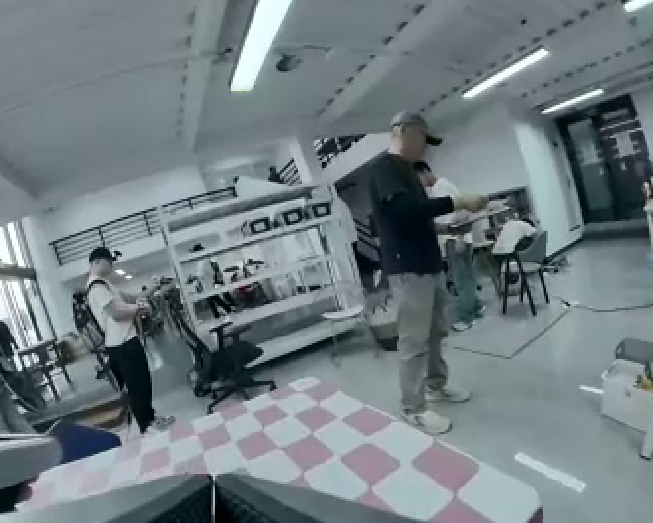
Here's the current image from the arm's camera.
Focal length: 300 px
Operator: So how far away from us is the point at (62, 468) in this picture, in metres? Just the number.
Robot: 0.39
Operator: So how far away from us is the point at (81, 97) in this picture, in metres? Just the number.
Robot: 1.80
Operator: So how far away from us is the point at (379, 368) in this picture, in metres? Just the number.
Robot: 2.63
Operator: So how far away from us is the point at (192, 348) in this picture, in metres? Just the number.
Robot: 2.20
Operator: So how far away from us is the point at (12, 160) in this picture, in metres? Just the number.
Robot: 1.80
Operator: So how far away from us is the point at (54, 200) in this picture, in metres? Just the number.
Robot: 2.46
Operator: Length of the straight line joining the point at (54, 200) and the point at (379, 368), in metres? Just the number.
Robot: 3.86
